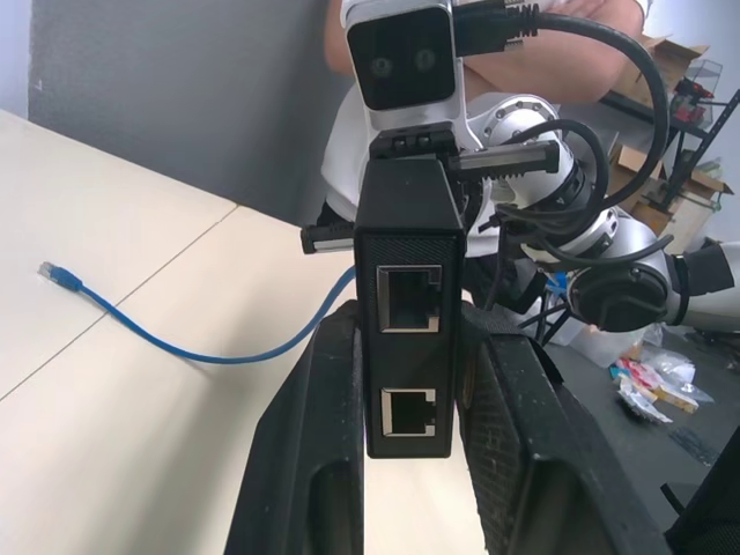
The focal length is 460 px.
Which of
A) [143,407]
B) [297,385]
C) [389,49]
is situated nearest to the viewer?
[297,385]

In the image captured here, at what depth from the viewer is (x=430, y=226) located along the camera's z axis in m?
0.080

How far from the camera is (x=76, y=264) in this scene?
0.421m

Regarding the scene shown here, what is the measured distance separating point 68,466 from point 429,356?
278 mm

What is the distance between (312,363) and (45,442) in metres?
0.288

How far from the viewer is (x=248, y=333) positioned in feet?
1.402

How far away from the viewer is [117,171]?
0.628 metres

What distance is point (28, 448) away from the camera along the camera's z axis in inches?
10.50

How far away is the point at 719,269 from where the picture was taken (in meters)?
0.322

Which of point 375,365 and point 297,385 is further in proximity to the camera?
point 375,365

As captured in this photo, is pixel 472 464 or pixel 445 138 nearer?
pixel 472 464

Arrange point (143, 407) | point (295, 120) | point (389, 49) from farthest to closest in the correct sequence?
point (295, 120)
point (143, 407)
point (389, 49)

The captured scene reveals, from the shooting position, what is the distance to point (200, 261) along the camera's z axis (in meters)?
0.505

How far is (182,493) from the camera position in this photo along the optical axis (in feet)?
0.916

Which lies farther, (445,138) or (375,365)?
(445,138)

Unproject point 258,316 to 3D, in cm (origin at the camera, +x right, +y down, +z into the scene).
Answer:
(-11.1, 3.7, 45.6)

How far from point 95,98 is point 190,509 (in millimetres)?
683

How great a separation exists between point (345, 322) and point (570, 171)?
0.828ft

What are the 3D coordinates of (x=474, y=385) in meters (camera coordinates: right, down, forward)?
(0.018, 0.018, 0.078)

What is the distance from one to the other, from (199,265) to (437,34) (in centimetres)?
40.0

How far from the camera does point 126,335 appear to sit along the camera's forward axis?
0.372 meters

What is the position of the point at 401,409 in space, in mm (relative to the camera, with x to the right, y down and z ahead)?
(6, 27, 93)

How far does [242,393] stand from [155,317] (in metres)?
0.109
